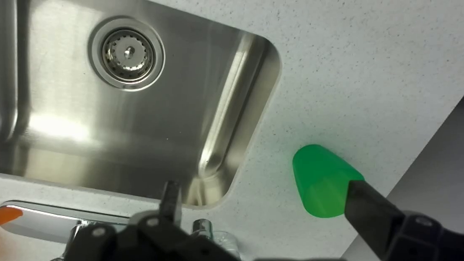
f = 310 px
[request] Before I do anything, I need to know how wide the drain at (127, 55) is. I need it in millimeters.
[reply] The estimated width of the drain at (127, 55) is 119 millimeters.
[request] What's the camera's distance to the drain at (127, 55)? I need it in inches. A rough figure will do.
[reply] Relative to the camera, the drain at (127, 55) sits at a depth of 20 inches.
